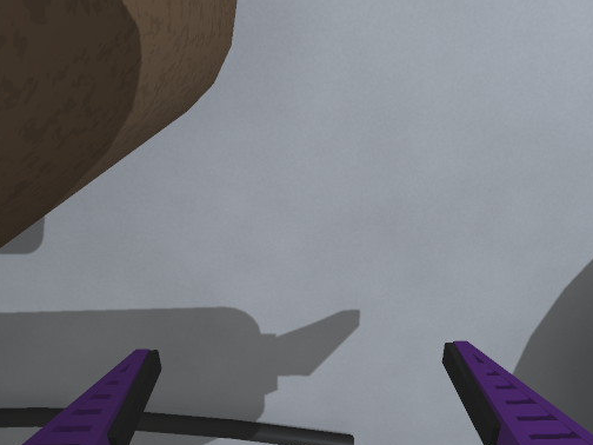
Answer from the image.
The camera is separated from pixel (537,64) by 10.1 cm.
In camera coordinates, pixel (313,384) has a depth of 14.5 cm.
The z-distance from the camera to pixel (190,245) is 12.1 cm.
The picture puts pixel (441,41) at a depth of 9.9 cm.
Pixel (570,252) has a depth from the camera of 12.3 cm.
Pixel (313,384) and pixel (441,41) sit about 12.0 cm from each other.
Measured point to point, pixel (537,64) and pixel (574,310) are 8.4 cm apart.
